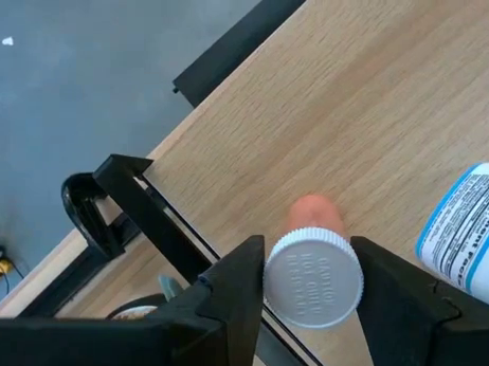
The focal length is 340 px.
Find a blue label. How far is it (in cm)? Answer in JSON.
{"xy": [471, 223], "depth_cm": 9.4}
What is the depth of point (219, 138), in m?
0.150
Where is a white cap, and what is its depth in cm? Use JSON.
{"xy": [313, 277], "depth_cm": 8.8}
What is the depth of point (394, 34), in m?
0.140
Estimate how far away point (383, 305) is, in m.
0.079
